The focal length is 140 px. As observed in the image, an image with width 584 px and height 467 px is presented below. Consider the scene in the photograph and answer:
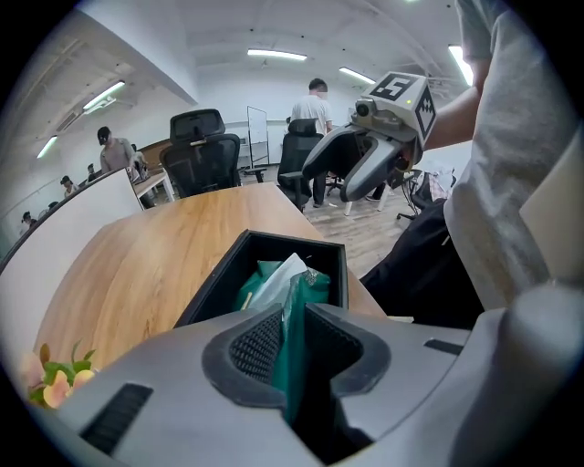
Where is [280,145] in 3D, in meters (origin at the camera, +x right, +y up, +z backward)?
(-0.332, 2.725, -3.774)

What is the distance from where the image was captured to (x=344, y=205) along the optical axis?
2112 mm

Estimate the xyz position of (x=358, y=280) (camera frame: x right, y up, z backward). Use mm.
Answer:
(119, -83, -224)

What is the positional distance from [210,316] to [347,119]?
589.0cm

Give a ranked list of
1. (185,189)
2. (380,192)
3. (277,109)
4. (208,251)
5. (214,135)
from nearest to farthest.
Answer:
(208,251) → (214,135) → (185,189) → (380,192) → (277,109)

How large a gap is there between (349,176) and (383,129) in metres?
0.09

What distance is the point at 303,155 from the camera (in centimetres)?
118.5

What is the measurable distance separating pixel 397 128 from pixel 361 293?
242mm

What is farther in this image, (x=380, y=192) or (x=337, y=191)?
(x=337, y=191)

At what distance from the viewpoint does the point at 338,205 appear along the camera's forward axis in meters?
2.10

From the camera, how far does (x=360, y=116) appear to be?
0.14m

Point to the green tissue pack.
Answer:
(297, 306)

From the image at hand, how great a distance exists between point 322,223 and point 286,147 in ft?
3.25

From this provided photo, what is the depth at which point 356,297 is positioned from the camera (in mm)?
197

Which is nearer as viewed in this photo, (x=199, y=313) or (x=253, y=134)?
(x=199, y=313)

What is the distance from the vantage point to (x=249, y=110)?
2435 mm

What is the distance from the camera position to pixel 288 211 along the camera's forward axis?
0.41 metres

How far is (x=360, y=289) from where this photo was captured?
209mm
